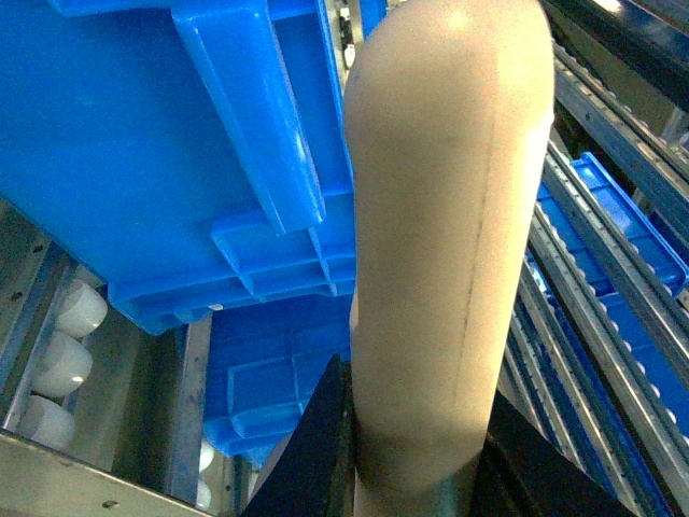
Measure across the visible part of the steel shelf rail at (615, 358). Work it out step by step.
Physical span ≈ 5.2 cm
Endpoints: (597, 368), (629, 351)
Span in pixels = sqrt((629 - 597)^2 + (368 - 351)^2) = 36 px
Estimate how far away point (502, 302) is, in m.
0.063
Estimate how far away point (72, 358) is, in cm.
22.9
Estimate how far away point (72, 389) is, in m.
0.231
